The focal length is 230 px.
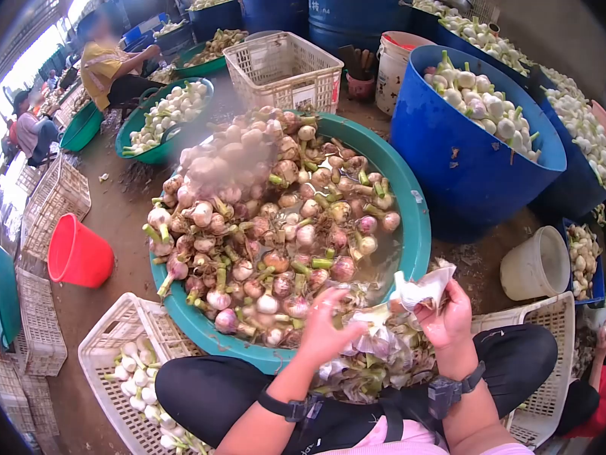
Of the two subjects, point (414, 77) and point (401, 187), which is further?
point (401, 187)

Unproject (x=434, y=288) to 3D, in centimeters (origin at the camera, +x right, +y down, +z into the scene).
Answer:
(18.3, 8.5, 28.0)

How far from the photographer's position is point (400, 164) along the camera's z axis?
612 millimetres

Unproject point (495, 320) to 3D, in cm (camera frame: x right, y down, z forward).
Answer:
(54.2, 26.1, 44.7)

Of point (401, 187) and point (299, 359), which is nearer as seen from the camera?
point (299, 359)

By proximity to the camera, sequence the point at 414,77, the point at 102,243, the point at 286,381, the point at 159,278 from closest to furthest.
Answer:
the point at 286,381 → the point at 414,77 → the point at 159,278 → the point at 102,243

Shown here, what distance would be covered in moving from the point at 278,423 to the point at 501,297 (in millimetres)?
889

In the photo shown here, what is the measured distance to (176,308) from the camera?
0.475m

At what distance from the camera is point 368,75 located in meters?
0.954

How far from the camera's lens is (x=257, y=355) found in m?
0.440

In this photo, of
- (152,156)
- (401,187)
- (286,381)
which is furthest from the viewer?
(152,156)

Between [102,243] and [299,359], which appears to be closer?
[299,359]

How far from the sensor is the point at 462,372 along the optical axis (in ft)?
0.733

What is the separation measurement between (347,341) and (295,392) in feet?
0.355

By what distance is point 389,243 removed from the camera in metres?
0.665

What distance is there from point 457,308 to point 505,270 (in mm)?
697

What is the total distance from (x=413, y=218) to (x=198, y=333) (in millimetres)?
600

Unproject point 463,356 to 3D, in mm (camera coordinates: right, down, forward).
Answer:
(226, 183, 233)

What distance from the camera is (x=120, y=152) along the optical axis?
769 mm

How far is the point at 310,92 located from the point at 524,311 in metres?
0.973

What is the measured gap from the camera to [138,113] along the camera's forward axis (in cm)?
91.5

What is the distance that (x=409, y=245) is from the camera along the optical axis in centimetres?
54.2

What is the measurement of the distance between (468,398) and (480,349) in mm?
174
